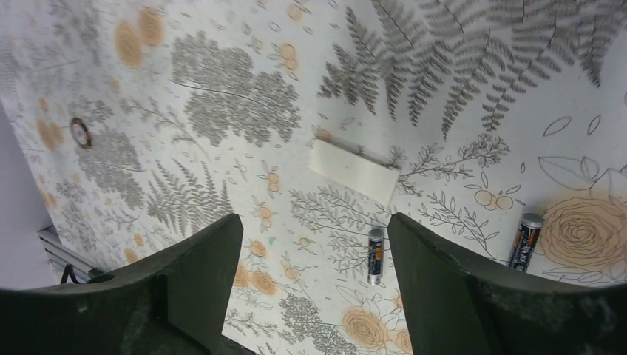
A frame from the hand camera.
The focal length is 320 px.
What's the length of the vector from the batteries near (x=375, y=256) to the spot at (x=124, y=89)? Approximately 28.9 centimetres.
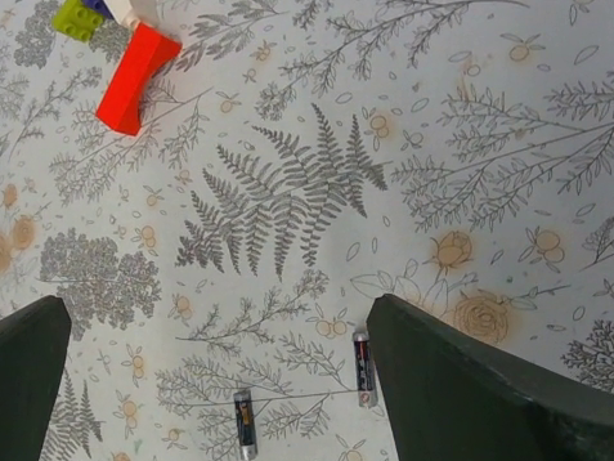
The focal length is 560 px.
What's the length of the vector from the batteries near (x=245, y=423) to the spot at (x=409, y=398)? Approximately 25.8 centimetres.
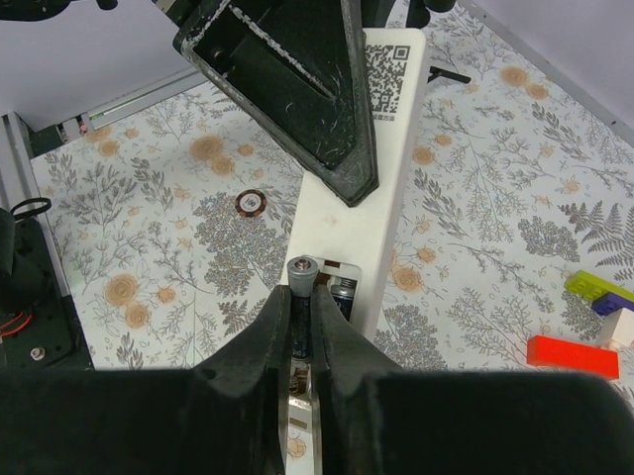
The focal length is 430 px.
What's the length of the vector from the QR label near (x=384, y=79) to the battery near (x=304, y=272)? Approximately 7.4 centimetres.
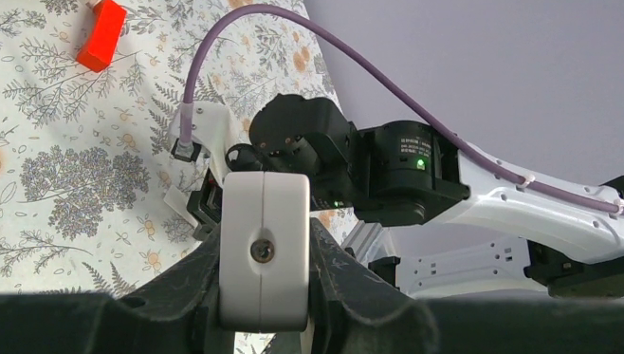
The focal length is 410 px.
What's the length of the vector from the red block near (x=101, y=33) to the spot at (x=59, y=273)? Approximately 23.7 centimetres.
